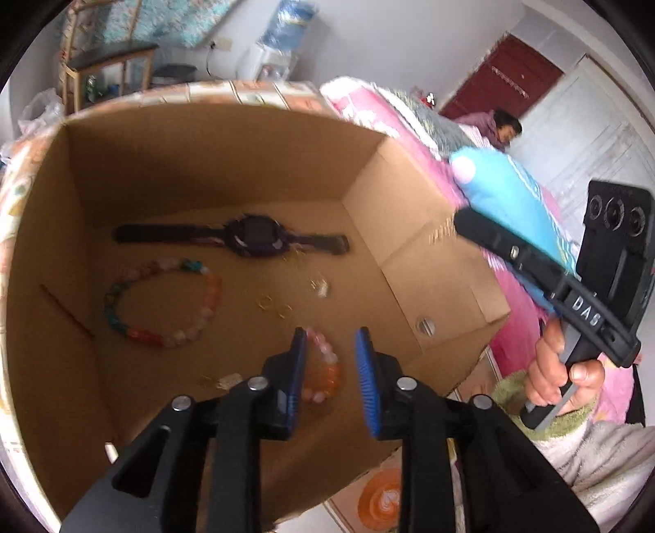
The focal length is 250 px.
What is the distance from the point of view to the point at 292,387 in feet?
0.26

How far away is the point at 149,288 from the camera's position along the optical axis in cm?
15.1

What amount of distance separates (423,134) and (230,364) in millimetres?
586

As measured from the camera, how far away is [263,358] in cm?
16.7

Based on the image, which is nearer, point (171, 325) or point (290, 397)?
point (290, 397)

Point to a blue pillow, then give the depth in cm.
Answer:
(508, 197), 36.1 cm

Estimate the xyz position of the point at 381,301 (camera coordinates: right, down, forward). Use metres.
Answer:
(0.053, 0.026, 0.244)

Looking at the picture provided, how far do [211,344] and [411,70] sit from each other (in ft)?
8.41

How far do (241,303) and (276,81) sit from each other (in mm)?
1616

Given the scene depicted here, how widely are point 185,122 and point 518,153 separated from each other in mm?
2780

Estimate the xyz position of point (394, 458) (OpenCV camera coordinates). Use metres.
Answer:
(0.058, 0.159, 0.172)

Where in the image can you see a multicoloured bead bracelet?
(164, 304)

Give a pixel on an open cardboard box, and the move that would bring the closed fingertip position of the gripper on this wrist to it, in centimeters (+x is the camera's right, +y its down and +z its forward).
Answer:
(205, 164), offset (-9.5, -12.1, 3.5)

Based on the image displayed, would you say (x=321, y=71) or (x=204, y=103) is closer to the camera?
(x=204, y=103)

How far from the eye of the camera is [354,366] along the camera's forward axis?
189 millimetres

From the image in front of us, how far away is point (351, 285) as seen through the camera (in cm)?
23.9

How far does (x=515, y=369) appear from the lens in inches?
11.20

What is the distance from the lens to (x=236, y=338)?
0.17 m

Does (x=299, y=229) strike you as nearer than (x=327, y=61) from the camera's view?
Yes

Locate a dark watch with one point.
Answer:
(254, 238)

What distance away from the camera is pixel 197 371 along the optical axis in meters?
0.14
